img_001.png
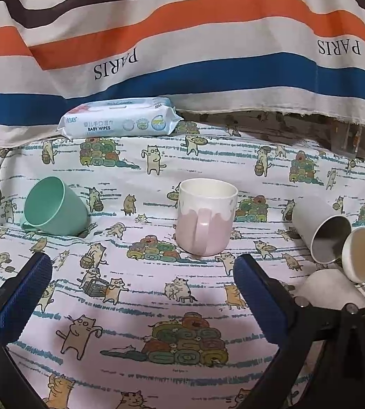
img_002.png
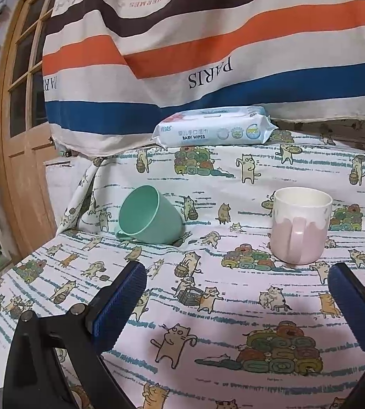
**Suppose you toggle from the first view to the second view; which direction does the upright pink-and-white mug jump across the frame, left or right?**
Right.

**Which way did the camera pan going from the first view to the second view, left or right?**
Left.

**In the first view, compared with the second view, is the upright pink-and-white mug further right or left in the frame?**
Left.

